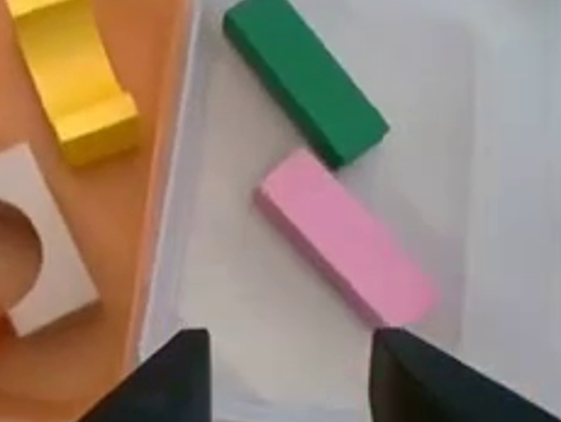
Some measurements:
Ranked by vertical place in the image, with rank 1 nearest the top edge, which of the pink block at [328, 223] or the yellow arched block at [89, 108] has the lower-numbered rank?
the yellow arched block
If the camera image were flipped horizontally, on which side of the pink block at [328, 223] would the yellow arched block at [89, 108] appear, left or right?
right
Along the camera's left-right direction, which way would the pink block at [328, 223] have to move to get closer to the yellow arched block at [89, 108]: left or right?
left
